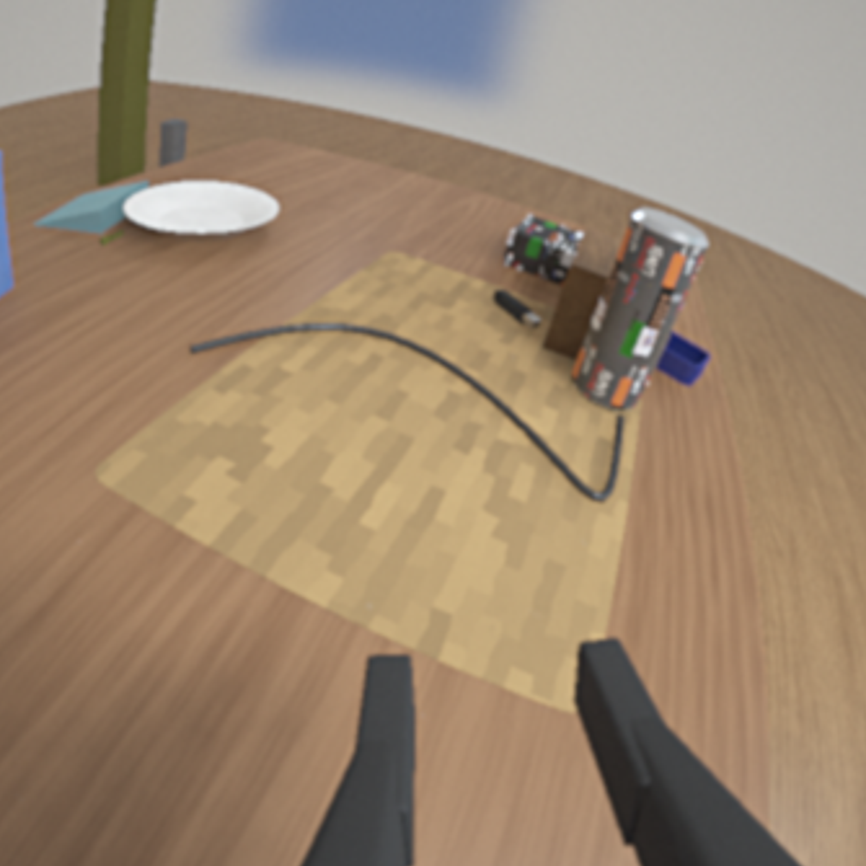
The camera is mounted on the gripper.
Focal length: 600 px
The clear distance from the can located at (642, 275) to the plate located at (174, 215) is 11.6 inches.
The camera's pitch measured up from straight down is 53 deg.
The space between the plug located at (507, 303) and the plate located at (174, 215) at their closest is 8.3 inches.
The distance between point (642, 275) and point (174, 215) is 16.9 inches.
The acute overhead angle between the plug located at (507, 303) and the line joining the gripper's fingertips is 59 deg.
